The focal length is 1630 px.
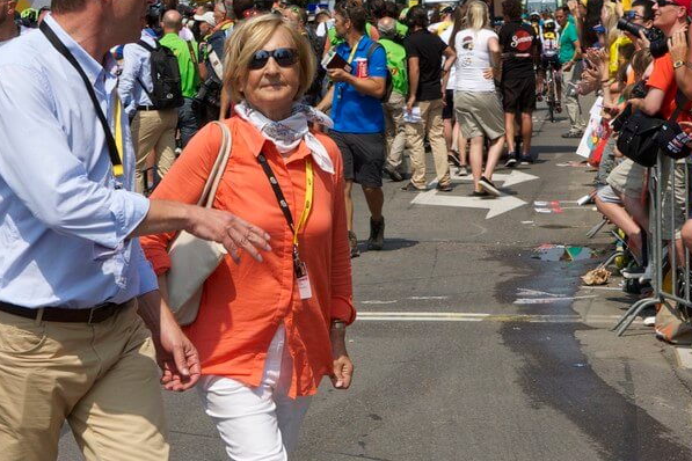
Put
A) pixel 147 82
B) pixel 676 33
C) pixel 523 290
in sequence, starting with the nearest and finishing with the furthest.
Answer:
pixel 676 33 → pixel 523 290 → pixel 147 82

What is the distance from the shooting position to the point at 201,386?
183 inches

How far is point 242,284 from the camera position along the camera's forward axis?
4635mm

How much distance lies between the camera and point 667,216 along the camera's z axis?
10.7 m

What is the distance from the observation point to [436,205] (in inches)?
703

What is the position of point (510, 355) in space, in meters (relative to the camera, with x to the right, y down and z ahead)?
(0.99, 0.75, 9.80)

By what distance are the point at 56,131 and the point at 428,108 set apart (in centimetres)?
1523

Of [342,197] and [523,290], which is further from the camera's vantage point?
[523,290]

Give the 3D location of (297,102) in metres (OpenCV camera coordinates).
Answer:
(-0.14, -0.38, 4.85)

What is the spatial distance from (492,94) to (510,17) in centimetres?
285

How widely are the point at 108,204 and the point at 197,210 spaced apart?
22 centimetres

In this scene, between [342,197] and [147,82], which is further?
[147,82]

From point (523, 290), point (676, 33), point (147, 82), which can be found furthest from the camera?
point (147, 82)

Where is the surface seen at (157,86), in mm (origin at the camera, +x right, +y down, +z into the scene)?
(-1761, -1343, 15236)

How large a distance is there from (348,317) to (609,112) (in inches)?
343

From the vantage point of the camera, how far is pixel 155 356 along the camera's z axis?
179 inches

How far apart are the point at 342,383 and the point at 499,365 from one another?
15.5ft

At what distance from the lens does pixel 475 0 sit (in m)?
21.7

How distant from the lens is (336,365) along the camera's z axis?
4.87 metres

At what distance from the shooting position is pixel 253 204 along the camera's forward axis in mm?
4669

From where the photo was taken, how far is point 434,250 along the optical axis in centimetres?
1456

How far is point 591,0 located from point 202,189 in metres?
16.2
